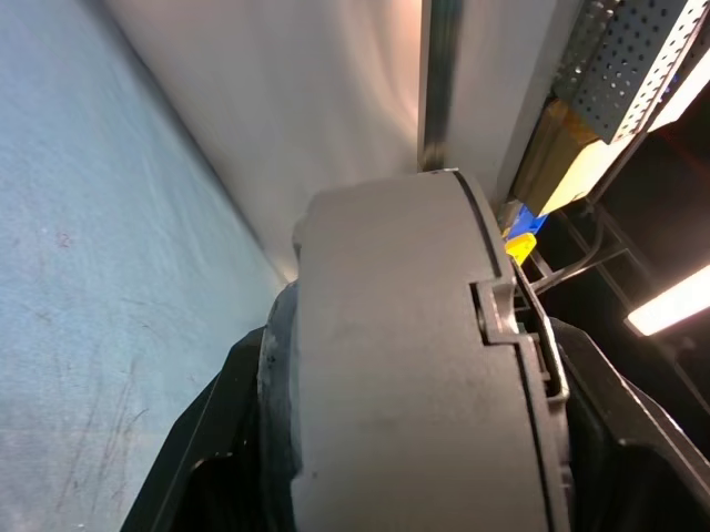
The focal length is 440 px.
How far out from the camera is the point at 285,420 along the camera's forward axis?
6.7 centimetres

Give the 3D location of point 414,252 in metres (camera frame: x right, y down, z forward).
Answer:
(0.009, -0.003, 0.070)

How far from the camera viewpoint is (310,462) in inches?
2.33

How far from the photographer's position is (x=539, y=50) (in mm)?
503

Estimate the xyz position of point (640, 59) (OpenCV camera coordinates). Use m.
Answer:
(0.279, -0.211, 0.423)

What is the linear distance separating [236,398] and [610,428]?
56 mm

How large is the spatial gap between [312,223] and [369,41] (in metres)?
0.637

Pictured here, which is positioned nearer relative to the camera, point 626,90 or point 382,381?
point 382,381

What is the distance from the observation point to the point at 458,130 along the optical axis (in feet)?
2.361

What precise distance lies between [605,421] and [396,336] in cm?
3.2

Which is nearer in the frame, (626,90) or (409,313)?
(409,313)

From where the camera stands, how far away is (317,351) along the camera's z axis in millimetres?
64

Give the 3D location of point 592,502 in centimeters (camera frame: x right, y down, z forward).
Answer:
(3.4, 3.4, 6.3)

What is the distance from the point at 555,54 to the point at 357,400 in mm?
578

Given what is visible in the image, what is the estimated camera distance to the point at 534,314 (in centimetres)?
7.2

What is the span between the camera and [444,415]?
6.0 centimetres

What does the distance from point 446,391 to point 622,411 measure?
0.089 ft

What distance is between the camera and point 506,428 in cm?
6.0

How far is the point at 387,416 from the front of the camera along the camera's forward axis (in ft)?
0.198

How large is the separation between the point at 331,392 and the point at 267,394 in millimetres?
14
